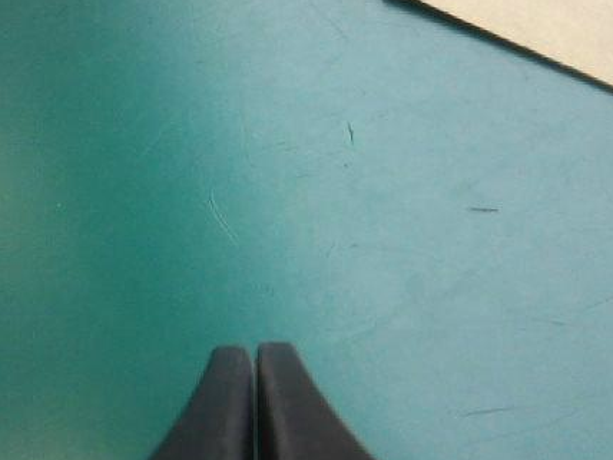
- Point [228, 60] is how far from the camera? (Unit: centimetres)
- 26.7 cm
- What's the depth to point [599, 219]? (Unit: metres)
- 0.241 m
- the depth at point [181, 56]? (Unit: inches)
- 10.6 in
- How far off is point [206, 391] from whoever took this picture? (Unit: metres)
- 0.098 m
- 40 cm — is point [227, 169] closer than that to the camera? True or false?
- True
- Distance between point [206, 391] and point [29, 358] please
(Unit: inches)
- 6.2 in
